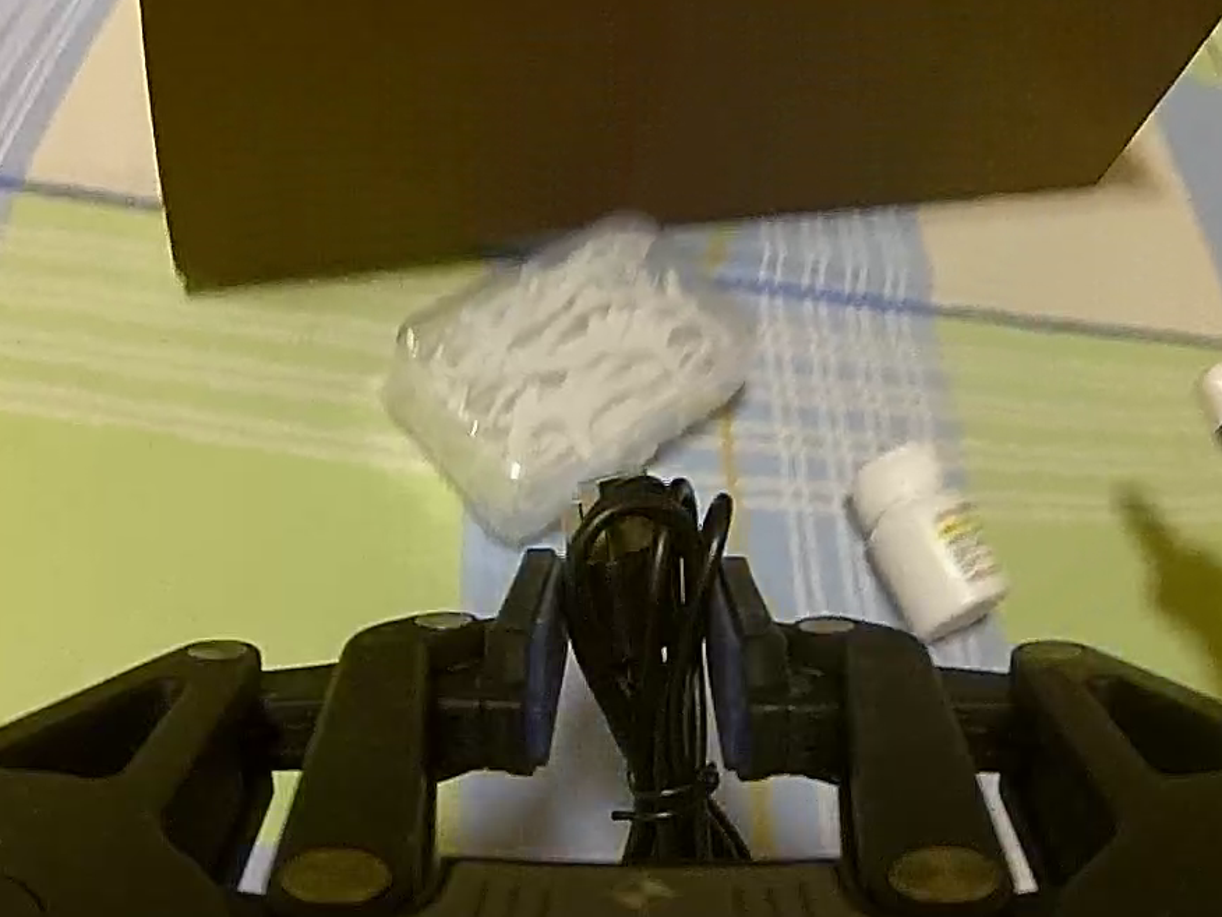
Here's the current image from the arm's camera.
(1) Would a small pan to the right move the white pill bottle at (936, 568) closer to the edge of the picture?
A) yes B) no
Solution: B
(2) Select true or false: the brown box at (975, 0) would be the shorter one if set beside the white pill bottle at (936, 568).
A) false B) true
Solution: A
